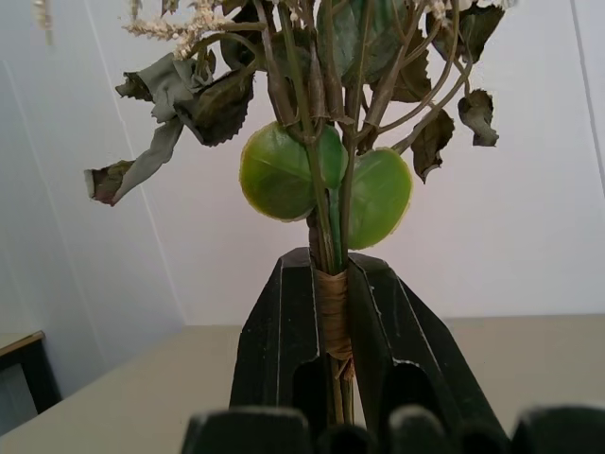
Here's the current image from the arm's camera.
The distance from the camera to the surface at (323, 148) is 9 cm.
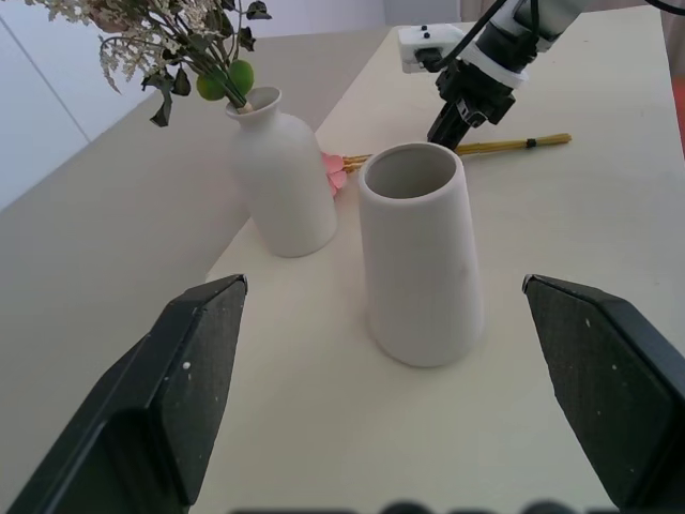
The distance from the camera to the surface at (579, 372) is 8 cm.
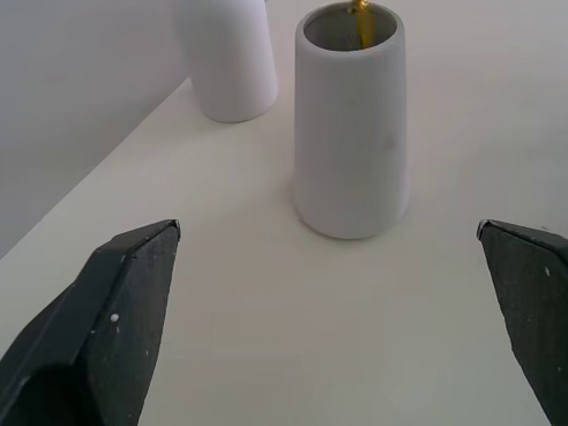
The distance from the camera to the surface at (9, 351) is 6 cm.
